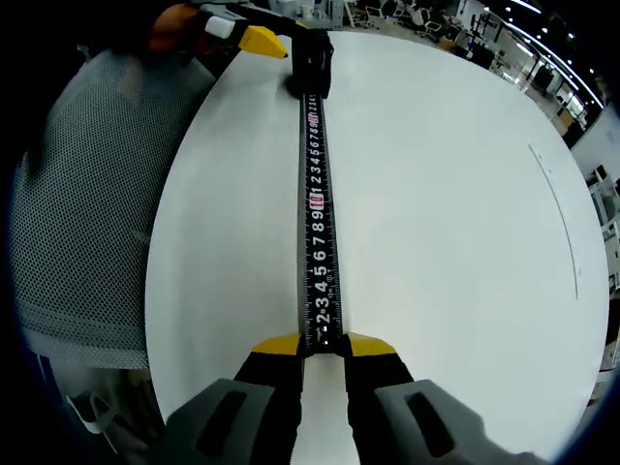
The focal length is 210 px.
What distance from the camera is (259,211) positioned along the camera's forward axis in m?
0.159

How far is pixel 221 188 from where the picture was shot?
16.8 centimetres

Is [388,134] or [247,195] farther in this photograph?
[388,134]

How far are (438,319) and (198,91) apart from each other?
43.6 centimetres

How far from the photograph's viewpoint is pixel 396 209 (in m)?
0.158

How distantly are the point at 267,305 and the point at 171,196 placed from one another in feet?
0.484

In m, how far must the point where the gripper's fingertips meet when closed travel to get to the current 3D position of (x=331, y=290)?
0.031

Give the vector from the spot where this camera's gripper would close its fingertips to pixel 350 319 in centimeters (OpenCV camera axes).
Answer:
(1.9, -0.7, 0.6)

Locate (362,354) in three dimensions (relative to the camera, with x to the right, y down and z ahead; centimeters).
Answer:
(2.1, 5.3, 8.2)

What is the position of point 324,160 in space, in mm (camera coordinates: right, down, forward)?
(6, -62, 156)

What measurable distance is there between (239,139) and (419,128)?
202 millimetres

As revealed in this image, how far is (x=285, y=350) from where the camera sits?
84mm

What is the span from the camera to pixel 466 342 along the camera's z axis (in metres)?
0.120

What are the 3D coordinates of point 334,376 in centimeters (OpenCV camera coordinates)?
(1.2, 9.4, 11.7)

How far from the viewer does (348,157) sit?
176 mm

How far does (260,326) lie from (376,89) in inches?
12.03

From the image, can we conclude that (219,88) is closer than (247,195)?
No

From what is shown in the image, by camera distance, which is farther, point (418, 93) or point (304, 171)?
point (418, 93)

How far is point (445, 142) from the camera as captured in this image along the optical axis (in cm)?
18.6

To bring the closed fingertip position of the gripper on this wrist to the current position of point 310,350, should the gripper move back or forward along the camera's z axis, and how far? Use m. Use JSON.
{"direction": "back", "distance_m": 0.022}

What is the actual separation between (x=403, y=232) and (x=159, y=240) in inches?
8.51

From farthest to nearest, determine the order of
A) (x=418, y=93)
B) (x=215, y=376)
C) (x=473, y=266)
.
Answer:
(x=418, y=93)
(x=473, y=266)
(x=215, y=376)

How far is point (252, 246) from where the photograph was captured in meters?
0.150

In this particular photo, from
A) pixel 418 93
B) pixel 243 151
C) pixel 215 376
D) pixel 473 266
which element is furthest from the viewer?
pixel 418 93

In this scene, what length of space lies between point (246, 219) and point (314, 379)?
13.0 cm

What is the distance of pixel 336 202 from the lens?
160mm

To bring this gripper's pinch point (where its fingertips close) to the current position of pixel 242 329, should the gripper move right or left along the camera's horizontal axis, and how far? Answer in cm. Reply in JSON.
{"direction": "left", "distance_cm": 5.7}
